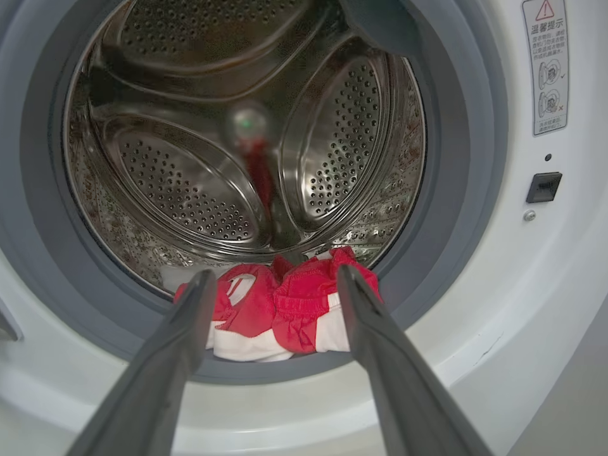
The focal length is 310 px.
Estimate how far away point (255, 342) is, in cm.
25.8
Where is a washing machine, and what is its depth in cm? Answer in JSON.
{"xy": [461, 127], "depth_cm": 18.5}
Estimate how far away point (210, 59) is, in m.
0.406
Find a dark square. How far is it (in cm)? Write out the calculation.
Location: (546, 181)
Edges: (539, 202), (549, 173)
Apparent size = √((549 - 539)² + (202 - 173)²) = 31 px
Real size ≈ 2.0 cm
Depth = focal length · real size / apparent size = 310 · 2.0 / 31 = 20.0 cm
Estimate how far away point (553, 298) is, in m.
0.232
